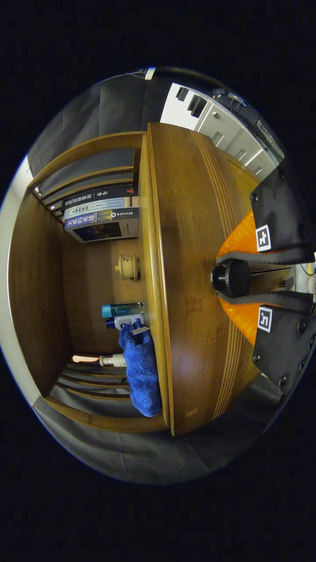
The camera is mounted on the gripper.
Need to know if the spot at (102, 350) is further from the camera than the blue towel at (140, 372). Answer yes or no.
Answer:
Yes
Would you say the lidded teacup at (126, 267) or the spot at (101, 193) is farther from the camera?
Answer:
The lidded teacup at (126, 267)
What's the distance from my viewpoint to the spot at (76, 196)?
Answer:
30.2 cm
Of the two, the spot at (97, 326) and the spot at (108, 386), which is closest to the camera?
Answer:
The spot at (108, 386)
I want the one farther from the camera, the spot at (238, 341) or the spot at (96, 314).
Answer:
The spot at (96, 314)
